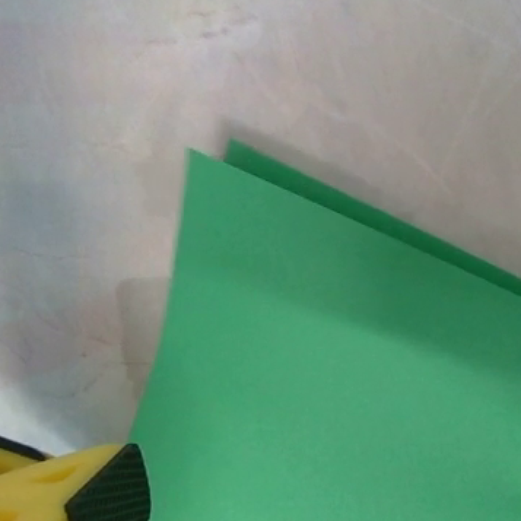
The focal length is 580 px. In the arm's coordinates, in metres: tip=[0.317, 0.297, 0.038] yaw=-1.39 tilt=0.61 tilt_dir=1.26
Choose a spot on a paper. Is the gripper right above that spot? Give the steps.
Paper: pixel (362, 402)
Spot straight below the gripper: (420, 409)
Error right in the image: about -0.014 m
Error up in the image: about -0.002 m
Image right, in the arm's axes = (cos(yaw), sin(yaw)) = (cos(-1.39), sin(-1.39)) = (0.180, -0.984)
Image up, in the arm's axes = (-sin(yaw), cos(yaw)) = (0.984, 0.180)
Move = error right * image right + error up * image up = -0.014 * (0.180, -0.984) + (-0.002) * (0.984, 0.180) = (-0.004, 0.013) m
Target = tip + move = (0.317, 0.297) + (-0.004, 0.013) = (0.313, 0.310) m
Length of the move = sqrt((-0.004)^2 + 0.013^2) = 0.014 m
Lined up (within 0.02 m)? 0.014 < 0.02, so yes
